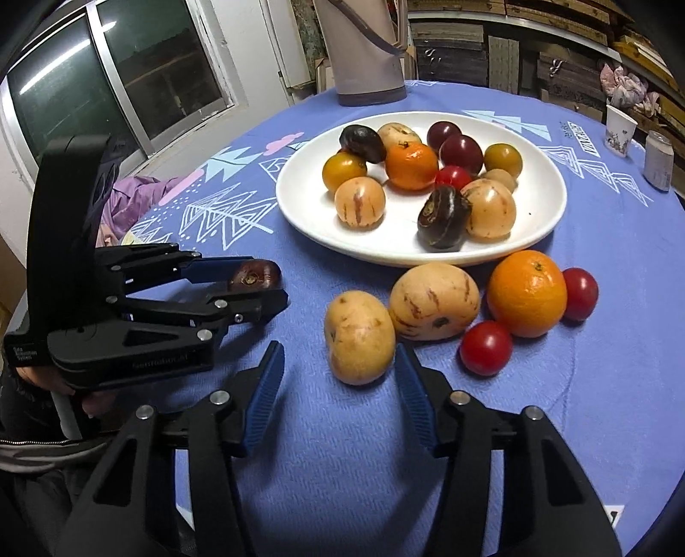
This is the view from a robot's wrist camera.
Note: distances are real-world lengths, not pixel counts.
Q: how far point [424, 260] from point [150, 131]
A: Around 142.6 cm, point to point.
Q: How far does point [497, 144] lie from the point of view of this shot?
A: Looks like 17.6 cm.
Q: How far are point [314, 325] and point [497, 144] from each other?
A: approx 21.4 cm
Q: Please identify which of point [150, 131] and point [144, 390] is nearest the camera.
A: I'd say point [144, 390].
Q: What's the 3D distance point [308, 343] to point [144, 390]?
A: Estimated: 13.5 cm.
